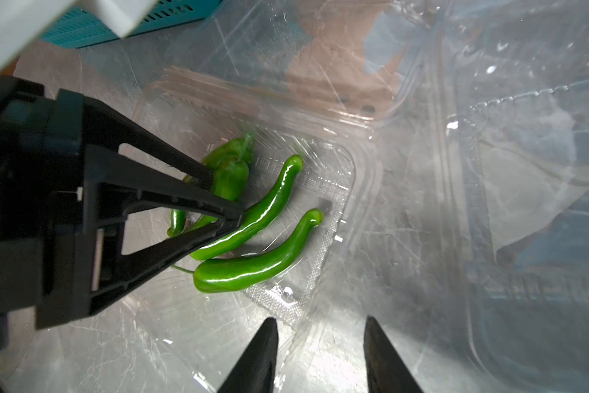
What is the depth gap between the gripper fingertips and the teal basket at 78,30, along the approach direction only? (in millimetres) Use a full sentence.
The remaining forward travel before the fingers are even with the teal basket at 78,30 is 258 mm.
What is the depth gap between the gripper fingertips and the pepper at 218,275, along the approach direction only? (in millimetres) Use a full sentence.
The remaining forward travel before the fingers are even with the pepper at 218,275 is 57 mm.
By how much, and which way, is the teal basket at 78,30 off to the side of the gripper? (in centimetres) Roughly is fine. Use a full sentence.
Taken left-right from the claw, the teal basket at 78,30 is located 29 cm left.
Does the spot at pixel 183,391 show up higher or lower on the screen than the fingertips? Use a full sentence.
The spot at pixel 183,391 is lower in the shot.
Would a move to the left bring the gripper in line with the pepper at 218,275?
Yes
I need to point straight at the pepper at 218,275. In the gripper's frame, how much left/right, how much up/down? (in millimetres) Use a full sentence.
The sideways and vertical offset from the gripper's axis to the pepper at 218,275 is 71 mm left and 27 mm down.
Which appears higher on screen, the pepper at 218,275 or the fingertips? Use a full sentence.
The pepper at 218,275 is higher in the photo.
